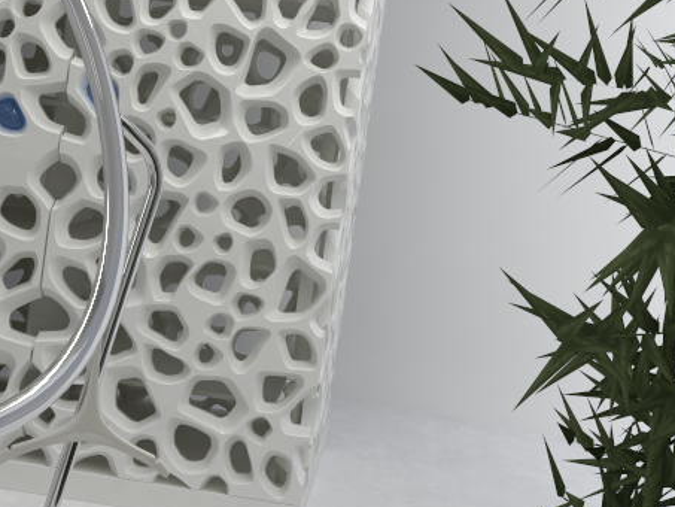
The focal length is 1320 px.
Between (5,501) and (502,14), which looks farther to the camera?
(502,14)

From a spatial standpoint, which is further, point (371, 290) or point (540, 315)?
point (371, 290)

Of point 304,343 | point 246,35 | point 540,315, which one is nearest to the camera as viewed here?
point 540,315

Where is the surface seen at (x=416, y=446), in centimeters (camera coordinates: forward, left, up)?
(613, -36, -88)

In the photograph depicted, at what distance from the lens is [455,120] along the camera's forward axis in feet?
22.0

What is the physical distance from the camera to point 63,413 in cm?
464

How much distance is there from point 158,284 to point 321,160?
0.71 m

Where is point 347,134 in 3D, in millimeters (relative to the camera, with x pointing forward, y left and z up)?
(4525, -36, 408)

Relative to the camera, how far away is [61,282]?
4.63 meters

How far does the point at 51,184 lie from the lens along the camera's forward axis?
485 centimetres

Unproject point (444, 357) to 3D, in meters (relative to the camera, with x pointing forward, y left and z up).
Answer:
(6.82, -0.55, -0.53)

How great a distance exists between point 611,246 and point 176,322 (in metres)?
2.32

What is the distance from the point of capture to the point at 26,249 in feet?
15.1

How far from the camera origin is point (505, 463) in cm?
606

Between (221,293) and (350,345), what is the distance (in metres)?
2.32

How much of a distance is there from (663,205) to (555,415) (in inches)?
209

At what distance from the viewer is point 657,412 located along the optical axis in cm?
175

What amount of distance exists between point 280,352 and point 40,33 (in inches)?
54.2

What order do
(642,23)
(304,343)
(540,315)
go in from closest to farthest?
(540,315) → (304,343) → (642,23)

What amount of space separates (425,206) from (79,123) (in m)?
2.21

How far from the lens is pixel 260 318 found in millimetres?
4561

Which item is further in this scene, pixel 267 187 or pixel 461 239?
pixel 461 239

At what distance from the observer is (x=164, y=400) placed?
461cm
